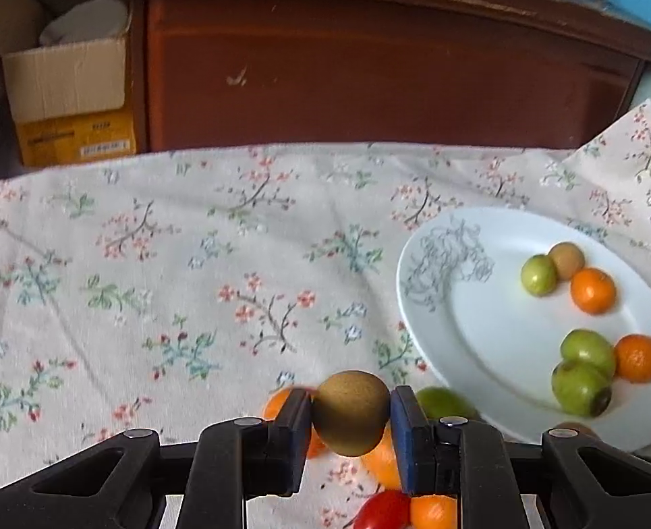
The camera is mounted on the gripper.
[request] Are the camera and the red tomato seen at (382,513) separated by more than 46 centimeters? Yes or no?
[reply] No.
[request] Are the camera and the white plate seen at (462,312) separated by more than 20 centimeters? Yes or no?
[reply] Yes.
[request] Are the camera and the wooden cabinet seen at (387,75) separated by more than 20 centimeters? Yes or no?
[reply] Yes.
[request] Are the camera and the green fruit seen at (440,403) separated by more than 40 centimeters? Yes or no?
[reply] No.
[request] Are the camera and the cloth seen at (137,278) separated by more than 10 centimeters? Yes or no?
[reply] Yes.
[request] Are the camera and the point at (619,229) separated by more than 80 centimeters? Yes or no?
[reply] No.
